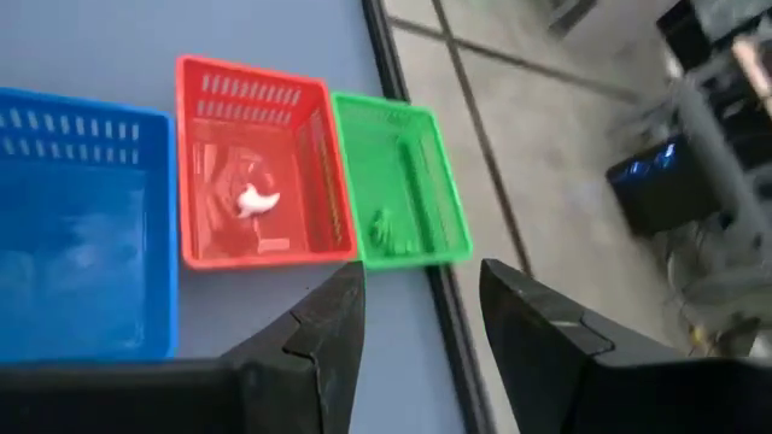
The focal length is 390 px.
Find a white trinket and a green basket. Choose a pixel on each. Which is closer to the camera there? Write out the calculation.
White trinket: pixel (257, 200), depth: about 30.3 cm
Green basket: pixel (402, 181), depth: about 40.4 cm
Compare the depths: 30.3 < 40.4
Closer: white trinket
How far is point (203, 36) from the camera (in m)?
0.352
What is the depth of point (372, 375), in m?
0.312
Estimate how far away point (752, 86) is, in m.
2.051
